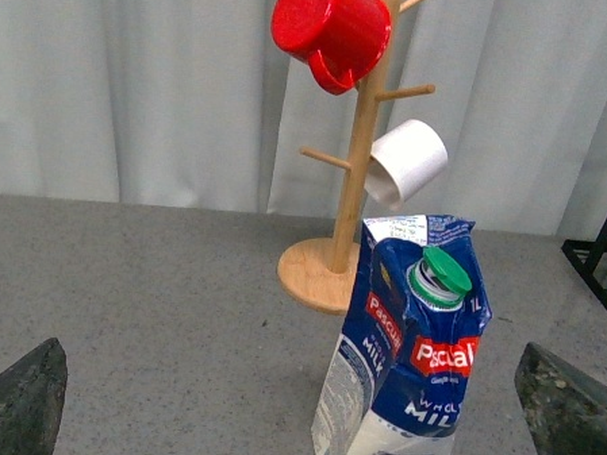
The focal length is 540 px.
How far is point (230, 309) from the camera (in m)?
0.54
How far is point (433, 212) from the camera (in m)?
0.71
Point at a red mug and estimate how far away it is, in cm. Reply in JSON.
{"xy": [333, 26], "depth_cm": 39.3}
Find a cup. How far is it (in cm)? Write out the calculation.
Position in the image: (407, 157)
Edges: (368, 191), (435, 132)
Apparent size = √((435 − 368)² + (191 − 132)²) = 89 px
Actual size ≈ 8.7 cm
Distance from the camera = focal length × actual size ÷ apparent size = 540 × 8.7 ÷ 89 = 52.8 cm
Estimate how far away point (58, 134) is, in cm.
67.1
